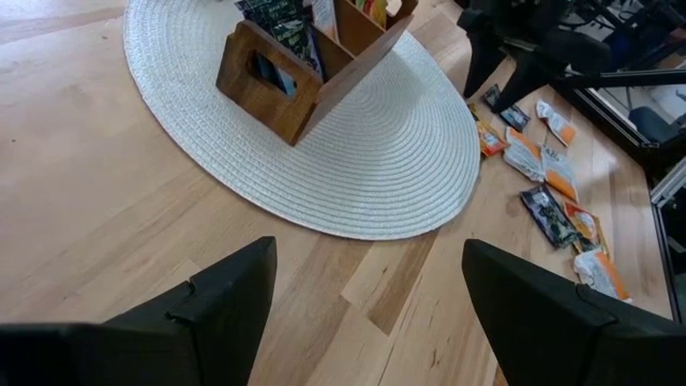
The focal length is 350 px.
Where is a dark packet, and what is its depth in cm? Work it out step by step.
Pixel: (555, 225)
Endpoints: (531, 190), (568, 244)
Size in the image = sqrt((568 - 531)**2 + (244 - 190)**2) = 65 px
Physical size ~ 7.3 cm
Distance = focal length * physical size / size in the image = 350 * 7.3 / 65 = 39.3 cm
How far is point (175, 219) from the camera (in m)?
0.212
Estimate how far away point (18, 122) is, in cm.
20.0
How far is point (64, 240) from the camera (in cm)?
18.1
